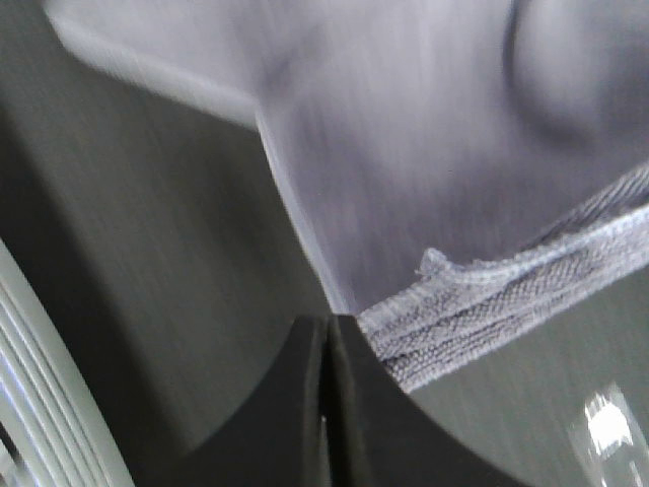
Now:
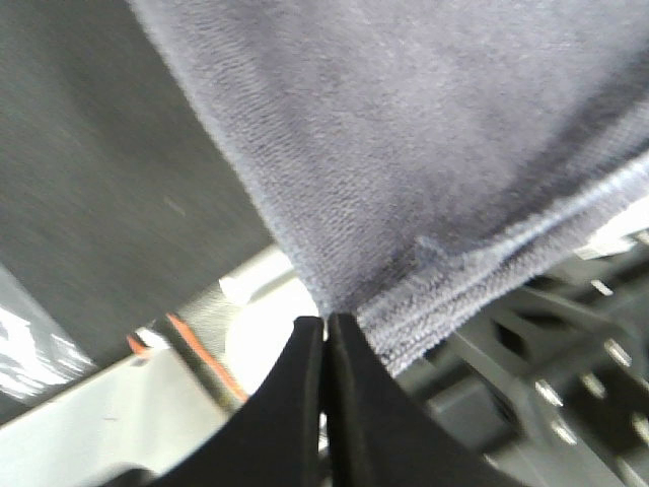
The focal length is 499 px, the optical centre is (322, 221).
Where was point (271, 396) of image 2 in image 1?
on the gripper
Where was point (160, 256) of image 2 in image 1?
out of view
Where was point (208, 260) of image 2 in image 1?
out of view
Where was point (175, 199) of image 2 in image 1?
out of view
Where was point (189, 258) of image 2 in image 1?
out of view
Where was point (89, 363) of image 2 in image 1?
out of view
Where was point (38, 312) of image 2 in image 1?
out of view
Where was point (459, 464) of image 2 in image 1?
on the gripper
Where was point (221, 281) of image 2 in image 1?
out of view
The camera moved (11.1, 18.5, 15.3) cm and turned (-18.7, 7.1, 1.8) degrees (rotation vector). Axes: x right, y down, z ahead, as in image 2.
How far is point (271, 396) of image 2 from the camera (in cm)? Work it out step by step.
Match in image 1: it moves with the camera, so can't triangulate
Depth by eye ≈ 8.2 cm
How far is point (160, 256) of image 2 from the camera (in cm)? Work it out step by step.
Match in image 1: out of view, so can't triangulate
Depth by eye ≈ 26.5 cm
